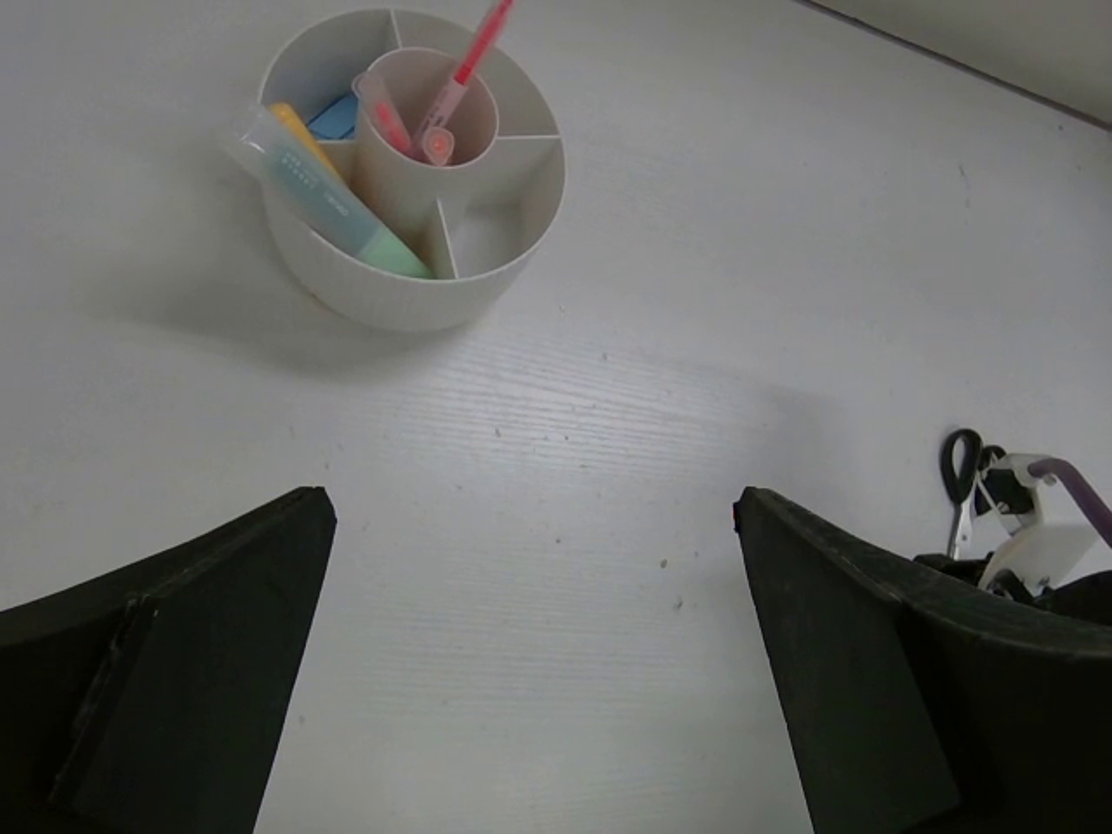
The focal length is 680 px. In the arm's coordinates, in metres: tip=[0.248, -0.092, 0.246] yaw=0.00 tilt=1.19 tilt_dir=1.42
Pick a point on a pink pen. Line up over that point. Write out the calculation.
Pink pen: at (449, 96)
Going straight down, the gripper lands at: (397, 573)
Error right in the picture ~ -0.004 m
Error up in the picture ~ 0.208 m
Picture right, in the arm's axes = (cos(yaw), sin(yaw)) = (cos(0.00), sin(0.00)) = (1.000, 0.000)
Picture up, in the arm's axes = (-sin(yaw), cos(yaw)) = (0.000, 1.000)
Move = error right * picture right + error up * picture up = -0.004 * (1.000, 0.000) + 0.208 * (0.000, 1.000) = (-0.004, 0.208) m
New position = tip + move = (0.248, -0.092) + (-0.004, 0.208) = (0.244, 0.116) m
Distance to move = sqrt((-0.004)**2 + 0.208**2) = 0.208 m
Lined up already (within 0.02 m)? 0.208 >= 0.02, so no
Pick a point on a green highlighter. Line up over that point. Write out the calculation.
Green highlighter: at (261, 143)
Going straight down, the gripper lands at: (397, 573)
Error right in the picture ~ -0.079 m
Error up in the picture ~ 0.157 m
Picture right, in the arm's axes = (cos(yaw), sin(yaw)) = (cos(0.00), sin(0.00)) = (1.000, 0.000)
Picture up, in the arm's axes = (-sin(yaw), cos(yaw)) = (0.000, 1.000)
Move = error right * picture right + error up * picture up = -0.079 * (1.000, 0.000) + 0.157 * (0.000, 1.000) = (-0.079, 0.157) m
New position = tip + move = (0.248, -0.092) + (-0.079, 0.157) = (0.169, 0.065) m
Distance to move = sqrt((-0.079)**2 + 0.157**2) = 0.176 m
Lined up already (within 0.02 m)? 0.176 >= 0.02, so no
